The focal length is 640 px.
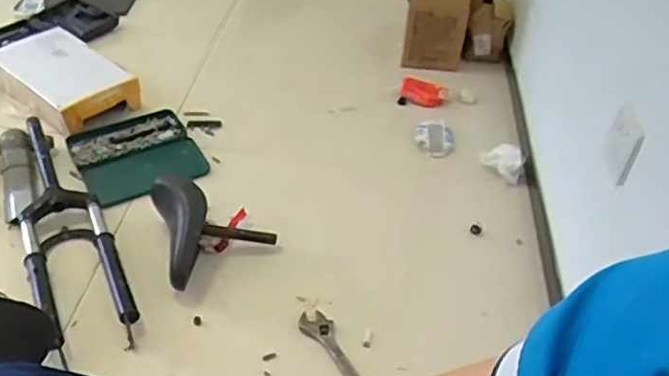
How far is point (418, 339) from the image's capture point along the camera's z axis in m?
1.03

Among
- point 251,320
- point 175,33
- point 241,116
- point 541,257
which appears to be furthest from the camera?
point 175,33

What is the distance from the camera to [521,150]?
1.33m

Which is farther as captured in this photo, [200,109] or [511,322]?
[200,109]

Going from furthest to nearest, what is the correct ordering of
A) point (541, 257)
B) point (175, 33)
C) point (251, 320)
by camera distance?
point (175, 33)
point (541, 257)
point (251, 320)

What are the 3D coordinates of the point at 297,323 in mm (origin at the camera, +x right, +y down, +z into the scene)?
(-60, 222, 1045)

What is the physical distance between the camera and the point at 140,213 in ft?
3.94

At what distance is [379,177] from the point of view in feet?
4.45

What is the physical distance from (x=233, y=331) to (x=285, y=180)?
1.180 ft

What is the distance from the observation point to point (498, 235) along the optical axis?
121.2 cm

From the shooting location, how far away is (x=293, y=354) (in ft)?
3.28

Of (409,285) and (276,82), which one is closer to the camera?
(409,285)

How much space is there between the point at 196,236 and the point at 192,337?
16.8 cm

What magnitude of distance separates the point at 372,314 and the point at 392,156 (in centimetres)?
44.9

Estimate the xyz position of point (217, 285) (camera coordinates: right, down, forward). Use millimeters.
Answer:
(-204, 170, 1103)

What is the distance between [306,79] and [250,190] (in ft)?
1.61

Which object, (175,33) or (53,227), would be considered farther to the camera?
(175,33)

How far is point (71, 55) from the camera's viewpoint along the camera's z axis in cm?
151.8

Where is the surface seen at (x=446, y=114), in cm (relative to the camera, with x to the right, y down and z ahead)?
(25.4, -16.7, 147.7)

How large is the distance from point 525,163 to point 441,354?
49.1 centimetres

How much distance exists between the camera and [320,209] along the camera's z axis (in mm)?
1244

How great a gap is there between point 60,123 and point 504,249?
3.212 ft

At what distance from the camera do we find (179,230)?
1.08 m
